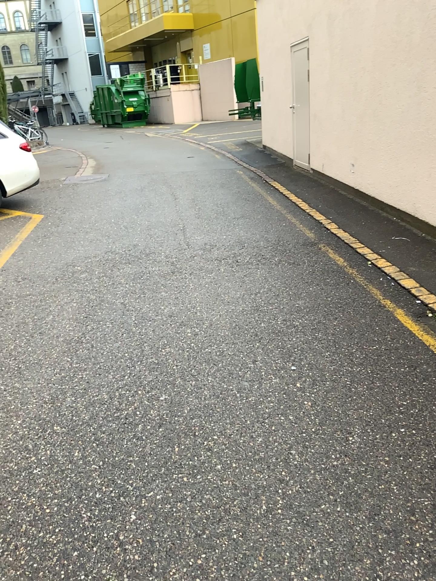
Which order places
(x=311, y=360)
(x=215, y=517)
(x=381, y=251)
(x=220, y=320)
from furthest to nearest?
(x=381, y=251)
(x=220, y=320)
(x=311, y=360)
(x=215, y=517)

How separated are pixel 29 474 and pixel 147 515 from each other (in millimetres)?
614

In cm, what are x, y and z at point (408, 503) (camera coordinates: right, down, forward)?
(75, 87, 190)

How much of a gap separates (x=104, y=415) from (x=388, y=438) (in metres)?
1.41

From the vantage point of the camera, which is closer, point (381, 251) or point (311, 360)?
point (311, 360)

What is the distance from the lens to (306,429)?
234cm

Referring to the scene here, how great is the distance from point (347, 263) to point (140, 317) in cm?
198

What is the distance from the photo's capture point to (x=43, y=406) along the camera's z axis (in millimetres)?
2617

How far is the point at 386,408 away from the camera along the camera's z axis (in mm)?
2451

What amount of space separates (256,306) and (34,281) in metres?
2.03

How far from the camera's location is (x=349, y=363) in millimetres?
2875

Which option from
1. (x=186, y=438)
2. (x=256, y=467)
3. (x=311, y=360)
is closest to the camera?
(x=256, y=467)

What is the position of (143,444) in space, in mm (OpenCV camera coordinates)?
(-351, 763, 2293)

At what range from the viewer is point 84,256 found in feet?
15.7

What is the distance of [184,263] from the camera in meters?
4.55

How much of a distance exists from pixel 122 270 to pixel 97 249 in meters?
0.65

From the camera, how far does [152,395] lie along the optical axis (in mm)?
2666

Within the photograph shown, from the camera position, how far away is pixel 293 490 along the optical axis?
78.3 inches

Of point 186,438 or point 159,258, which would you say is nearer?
point 186,438

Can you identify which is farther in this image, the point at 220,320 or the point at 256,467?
the point at 220,320

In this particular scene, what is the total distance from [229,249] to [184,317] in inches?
58.0

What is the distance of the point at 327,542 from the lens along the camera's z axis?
5.78ft

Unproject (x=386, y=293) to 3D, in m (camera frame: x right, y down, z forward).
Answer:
(1.32, 0.07, 3.78)
